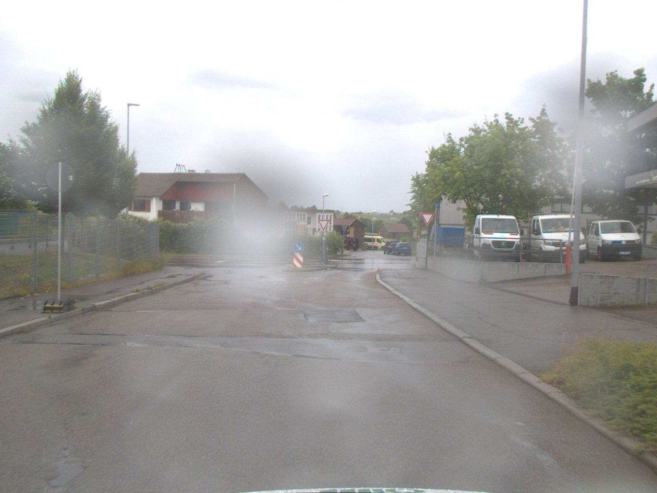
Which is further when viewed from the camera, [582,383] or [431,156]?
[431,156]

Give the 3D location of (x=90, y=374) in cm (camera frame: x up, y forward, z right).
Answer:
(-142, 783, -279)

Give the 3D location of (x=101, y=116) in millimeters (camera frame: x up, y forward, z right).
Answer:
(5182, 27954, -9539)

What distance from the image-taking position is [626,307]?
1439cm

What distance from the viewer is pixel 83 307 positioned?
14532 millimetres

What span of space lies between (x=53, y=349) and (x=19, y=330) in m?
2.27

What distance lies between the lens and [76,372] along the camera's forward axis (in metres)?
7.98

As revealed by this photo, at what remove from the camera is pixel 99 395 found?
22.3 feet

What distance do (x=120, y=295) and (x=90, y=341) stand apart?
727 cm

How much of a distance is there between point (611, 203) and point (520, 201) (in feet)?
28.6

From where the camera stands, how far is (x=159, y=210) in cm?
7429

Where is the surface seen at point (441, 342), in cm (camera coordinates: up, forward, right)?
(-146, 1057, 180)

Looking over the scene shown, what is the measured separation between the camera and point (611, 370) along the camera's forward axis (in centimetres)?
629

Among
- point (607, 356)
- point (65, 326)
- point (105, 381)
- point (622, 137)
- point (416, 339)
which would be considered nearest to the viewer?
point (607, 356)

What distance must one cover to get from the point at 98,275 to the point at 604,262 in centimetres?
2101

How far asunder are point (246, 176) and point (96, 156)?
47.2 meters

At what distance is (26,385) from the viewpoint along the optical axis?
7.25 metres

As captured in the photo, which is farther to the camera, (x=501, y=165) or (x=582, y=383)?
(x=501, y=165)

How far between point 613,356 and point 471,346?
132 inches

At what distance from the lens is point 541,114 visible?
39177 mm

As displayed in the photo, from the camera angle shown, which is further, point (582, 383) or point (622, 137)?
point (622, 137)

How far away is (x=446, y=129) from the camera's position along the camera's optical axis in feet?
127

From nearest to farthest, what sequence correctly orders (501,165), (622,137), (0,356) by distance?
(0,356) → (501,165) → (622,137)
